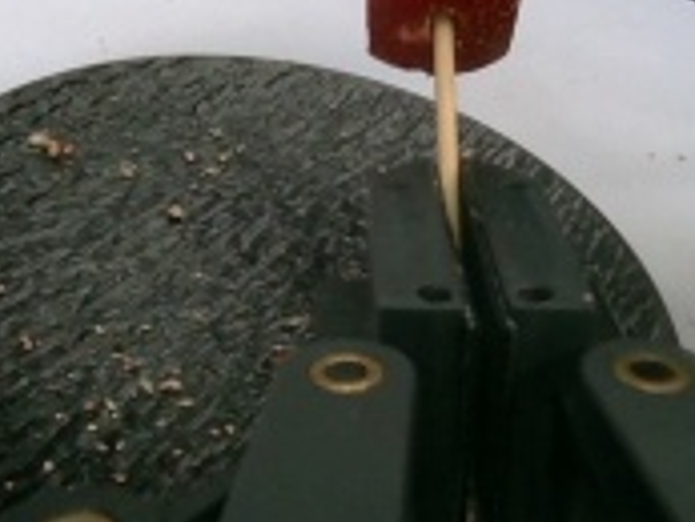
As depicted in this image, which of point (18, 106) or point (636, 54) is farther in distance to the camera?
point (636, 54)

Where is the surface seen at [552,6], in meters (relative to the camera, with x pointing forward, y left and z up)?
(0.469, -0.113, 0.141)

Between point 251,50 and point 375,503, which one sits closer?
point 375,503

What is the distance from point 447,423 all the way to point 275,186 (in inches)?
7.72

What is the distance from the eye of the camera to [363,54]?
375mm

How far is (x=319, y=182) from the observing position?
0.277m

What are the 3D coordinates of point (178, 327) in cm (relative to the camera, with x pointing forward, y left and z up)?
(21.9, 4.2, -1.6)

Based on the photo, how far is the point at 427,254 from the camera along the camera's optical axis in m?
0.087

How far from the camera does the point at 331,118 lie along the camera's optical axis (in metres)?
0.296

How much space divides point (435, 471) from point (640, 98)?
359 millimetres

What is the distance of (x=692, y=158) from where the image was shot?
36.7 centimetres

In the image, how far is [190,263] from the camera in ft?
0.781

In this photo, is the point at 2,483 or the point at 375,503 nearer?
the point at 375,503

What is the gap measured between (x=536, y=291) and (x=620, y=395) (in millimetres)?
14

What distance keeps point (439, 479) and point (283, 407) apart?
0.068ft

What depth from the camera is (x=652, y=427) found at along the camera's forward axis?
0.065 m

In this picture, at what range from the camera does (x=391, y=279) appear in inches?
3.27

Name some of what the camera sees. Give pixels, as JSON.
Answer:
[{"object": "wooden skewer", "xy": [443, 102]}]
